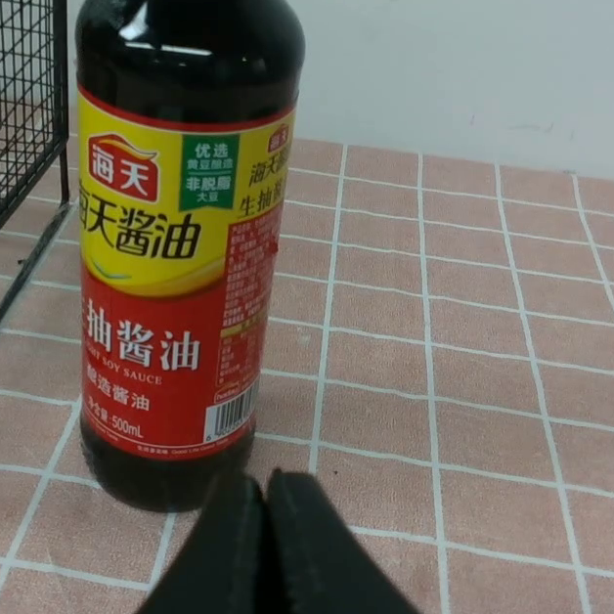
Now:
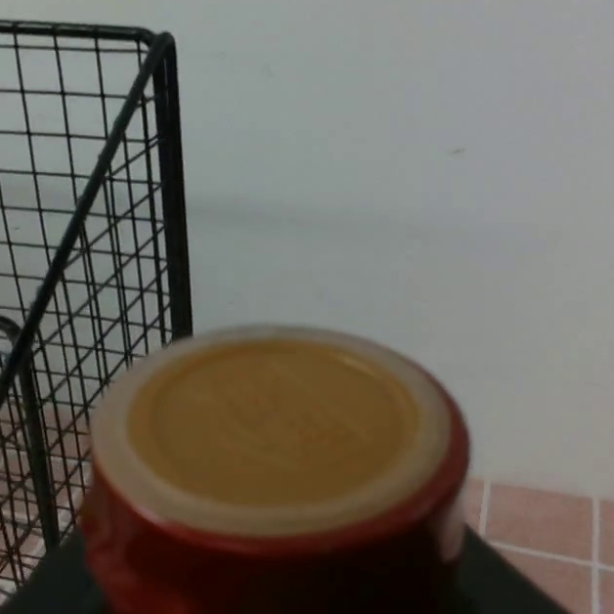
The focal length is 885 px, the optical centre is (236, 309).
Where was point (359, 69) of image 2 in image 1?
out of view
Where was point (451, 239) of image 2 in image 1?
out of view
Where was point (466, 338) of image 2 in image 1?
hidden
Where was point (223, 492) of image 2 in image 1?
moved
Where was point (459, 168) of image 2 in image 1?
out of view
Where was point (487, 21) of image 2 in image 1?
out of view
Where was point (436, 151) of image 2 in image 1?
out of view
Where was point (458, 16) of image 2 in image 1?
out of view
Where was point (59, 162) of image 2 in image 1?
out of view
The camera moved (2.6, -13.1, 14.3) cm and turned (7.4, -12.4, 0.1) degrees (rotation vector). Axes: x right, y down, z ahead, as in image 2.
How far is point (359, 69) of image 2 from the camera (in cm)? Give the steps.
Same point in image 1: out of view, so can't triangulate
Depth by eye: about 36.7 cm
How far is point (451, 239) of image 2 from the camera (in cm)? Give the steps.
Same point in image 1: out of view, so can't triangulate
Depth by eye: about 39.6 cm
